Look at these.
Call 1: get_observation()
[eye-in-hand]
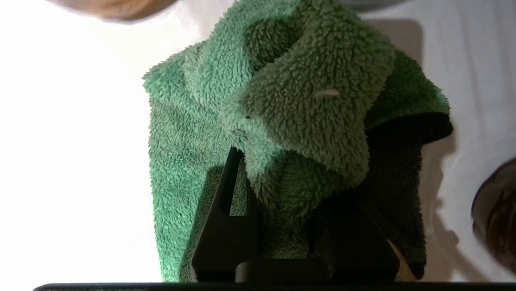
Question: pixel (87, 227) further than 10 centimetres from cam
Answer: Yes

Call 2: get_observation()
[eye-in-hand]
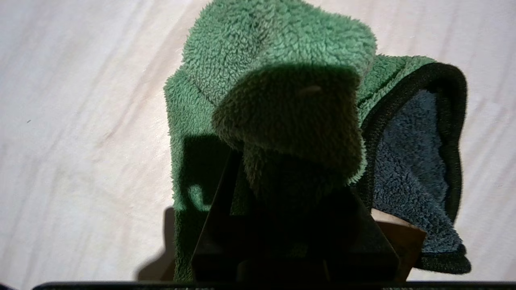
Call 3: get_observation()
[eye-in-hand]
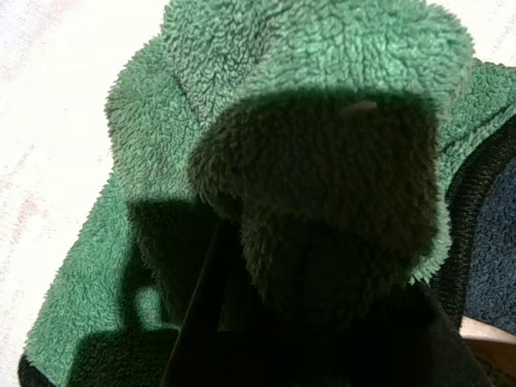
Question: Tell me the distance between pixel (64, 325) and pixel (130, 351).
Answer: 2.2 centimetres

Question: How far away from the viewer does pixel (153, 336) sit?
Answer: 12.8 centimetres

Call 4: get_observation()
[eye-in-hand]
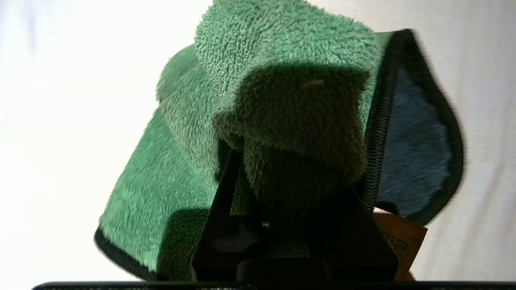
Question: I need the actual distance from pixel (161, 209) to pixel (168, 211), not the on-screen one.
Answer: 0.4 centimetres

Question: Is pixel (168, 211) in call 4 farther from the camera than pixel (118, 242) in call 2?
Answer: No

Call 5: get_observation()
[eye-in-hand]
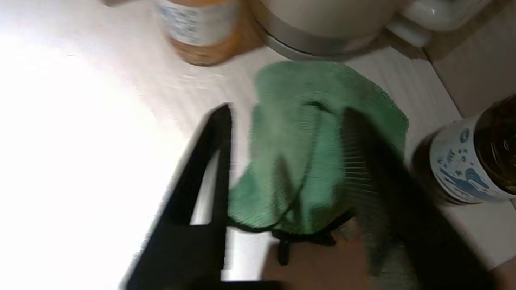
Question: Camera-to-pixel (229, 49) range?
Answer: 31.5 centimetres

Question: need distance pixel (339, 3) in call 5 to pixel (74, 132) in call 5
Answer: 24.2 centimetres

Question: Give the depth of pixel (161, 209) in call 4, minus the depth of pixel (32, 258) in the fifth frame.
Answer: -14.6 centimetres

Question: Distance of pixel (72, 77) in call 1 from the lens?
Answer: 14.0 centimetres

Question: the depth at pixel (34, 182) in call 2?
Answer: 17.8 centimetres

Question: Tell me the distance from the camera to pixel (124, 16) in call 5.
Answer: 33.2 centimetres

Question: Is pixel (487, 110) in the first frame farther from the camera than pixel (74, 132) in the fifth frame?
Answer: No

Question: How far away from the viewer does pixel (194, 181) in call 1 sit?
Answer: 12.4 centimetres

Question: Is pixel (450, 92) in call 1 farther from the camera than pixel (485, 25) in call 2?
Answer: No

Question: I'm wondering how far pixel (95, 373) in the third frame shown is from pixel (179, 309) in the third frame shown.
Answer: 3.2 centimetres

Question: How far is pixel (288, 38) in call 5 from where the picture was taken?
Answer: 29.5 centimetres

